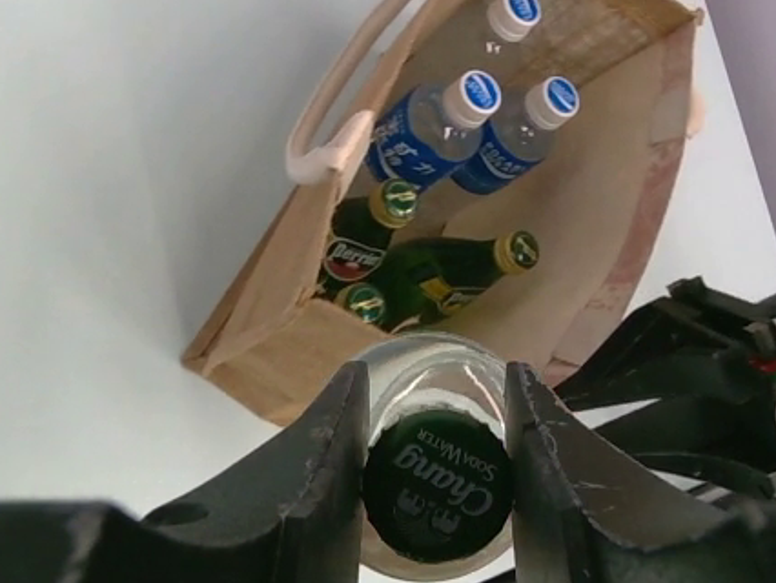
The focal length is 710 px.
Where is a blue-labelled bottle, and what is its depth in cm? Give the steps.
Location: (428, 133)
Edge pixels: (398, 102), (462, 165)
Size in the image = √((462 - 398)² + (165 - 102)²) = 90 px
Real size ≈ 5.9 cm
Depth = focal length · real size / size in the image = 710 · 5.9 / 90 = 46.5 cm
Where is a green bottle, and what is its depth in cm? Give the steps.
Location: (428, 279)
Edge pixels: (448, 239), (464, 305)
Size in the image = √((464 - 448)² + (305 - 239)²) = 68 px
Real size ≈ 4.8 cm
Depth = focal length · real size / size in the image = 710 · 4.8 / 68 = 50.1 cm
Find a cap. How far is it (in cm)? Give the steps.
Location: (436, 480)
Edge pixels: (438, 409), (438, 562)
Size in the image = 562 - 409 = 153 px
Real size ≈ 2.5 cm
Depth = focal length · real size / size in the image = 710 · 2.5 / 153 = 11.6 cm
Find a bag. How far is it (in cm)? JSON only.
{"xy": [270, 345], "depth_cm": 39.8}
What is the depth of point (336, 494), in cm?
8.0
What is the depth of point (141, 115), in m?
0.542
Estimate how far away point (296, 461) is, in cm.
9.1
